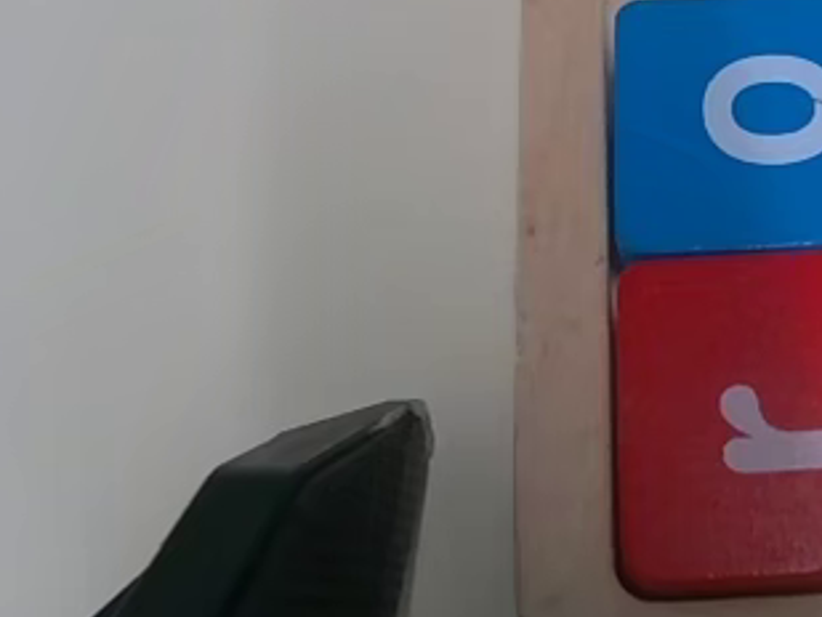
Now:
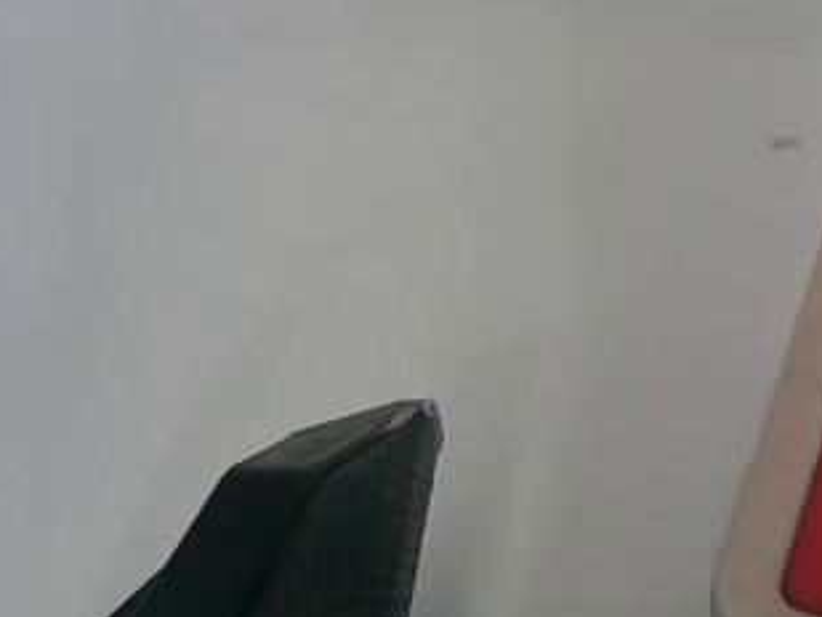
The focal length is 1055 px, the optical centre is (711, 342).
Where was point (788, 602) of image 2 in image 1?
[636, 593]
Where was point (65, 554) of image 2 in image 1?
out of view
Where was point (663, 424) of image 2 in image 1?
[370, 363]
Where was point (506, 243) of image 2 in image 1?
[47, 156]
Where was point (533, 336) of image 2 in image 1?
[133, 290]
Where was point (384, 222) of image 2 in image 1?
out of view
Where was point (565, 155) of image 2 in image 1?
out of view
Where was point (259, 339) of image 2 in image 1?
out of view
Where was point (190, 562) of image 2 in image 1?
on the gripper
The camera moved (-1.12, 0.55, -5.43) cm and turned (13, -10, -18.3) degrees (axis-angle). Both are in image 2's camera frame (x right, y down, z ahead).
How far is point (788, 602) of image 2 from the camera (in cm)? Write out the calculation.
Same point in image 1: (636, 593)
Lens distortion: small
Without the rotation = (636, 593) rotated by (-13, 10, 18.3) degrees = (698, 850)
Shift in y = 850 - 602 = 248 px
Pixels from centre = 850 - 342 = 508 px
Depth = (focal length × move down - pixels from centre × move ahead) / shift = (1055 × 0.55 - 508 × (-5.43)) / 248 = (580.25 - (-2758.44)) / 248 = 3338.69 / 248 = 13.5 cm
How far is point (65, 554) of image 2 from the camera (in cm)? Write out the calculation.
Same point in image 1: out of view, so can't triangulate
Depth by eye ≈ 15.3 cm
